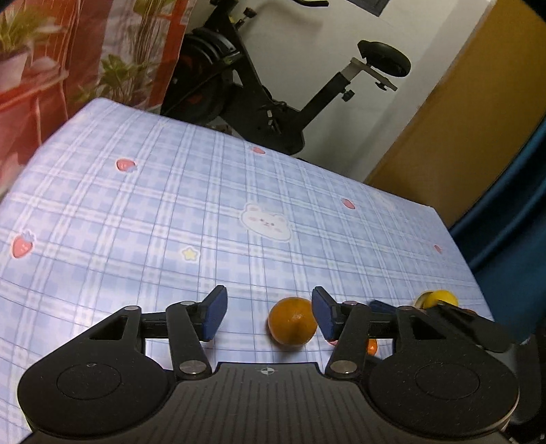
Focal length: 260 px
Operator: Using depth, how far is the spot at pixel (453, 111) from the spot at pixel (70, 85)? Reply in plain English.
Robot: About 99.7cm, straight-line.
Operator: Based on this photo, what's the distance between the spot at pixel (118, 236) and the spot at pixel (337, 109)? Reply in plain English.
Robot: Close to 113.1cm.
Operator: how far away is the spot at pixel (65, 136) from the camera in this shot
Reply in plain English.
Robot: The camera is 23.2cm from the spot at pixel (65, 136).
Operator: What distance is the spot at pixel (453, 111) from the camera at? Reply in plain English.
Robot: Close to 47.0cm.
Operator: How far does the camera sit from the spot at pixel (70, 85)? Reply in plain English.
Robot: It's 44.7cm away.
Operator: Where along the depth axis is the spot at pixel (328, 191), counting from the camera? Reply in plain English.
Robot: Estimated at 39.6cm.
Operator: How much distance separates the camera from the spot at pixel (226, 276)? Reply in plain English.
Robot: Its depth is about 21.8cm.
